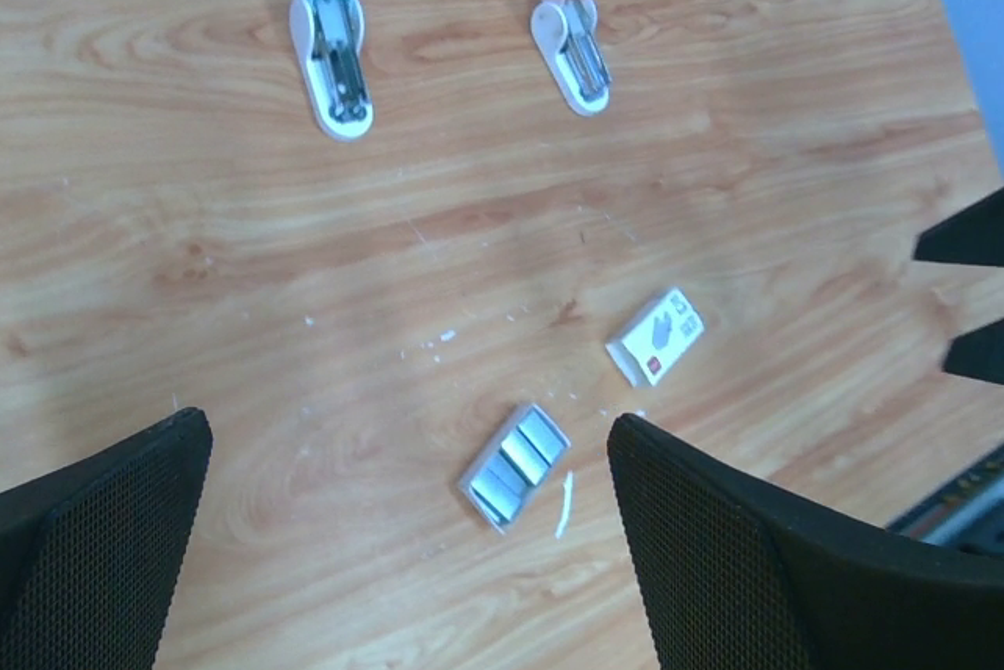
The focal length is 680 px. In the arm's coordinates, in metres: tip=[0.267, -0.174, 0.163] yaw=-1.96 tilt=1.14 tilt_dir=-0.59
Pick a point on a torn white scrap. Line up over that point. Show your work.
Torn white scrap: at (565, 517)
Going straight down, the gripper lands at: (258, 452)
Offset right in the image ~ 0.160 m
Offset up in the image ~ -0.026 m
Image right, in the arm's axes = (cos(yaw), sin(yaw)) = (cos(-1.96), sin(-1.96)) = (-0.379, -0.925)
Image up, in the arm's axes = (-sin(yaw), cos(yaw)) = (0.925, -0.379)
Move = offset right * image right + offset up * image up = 0.160 * (-0.379, -0.925) + (-0.026) * (0.925, -0.379) = (-0.085, -0.138) m
New position = tip + move = (0.267, -0.174) + (-0.085, -0.138) = (0.182, -0.312) m
Distance to move = sqrt((-0.085)**2 + (-0.138)**2) = 0.162 m
Lined up before moving (within 0.02 m)? 0.162 >= 0.02, so no
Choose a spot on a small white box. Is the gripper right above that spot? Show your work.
Small white box: at (666, 329)
Going straight down, the gripper lands at: (258, 452)
Offset right in the image ~ 0.216 m
Offset up in the image ~ 0.075 m
Image right, in the arm's axes = (cos(yaw), sin(yaw)) = (cos(-1.96), sin(-1.96)) = (-0.379, -0.925)
Image up, in the arm's axes = (-sin(yaw), cos(yaw)) = (0.925, -0.379)
Move = offset right * image right + offset up * image up = 0.216 * (-0.379, -0.925) + 0.075 * (0.925, -0.379) = (-0.012, -0.228) m
New position = tip + move = (0.267, -0.174) + (-0.012, -0.228) = (0.255, -0.402) m
Distance to move = sqrt((-0.012)**2 + (-0.228)**2) = 0.228 m
Lined up (within 0.02 m)? 0.228 >= 0.02, so no
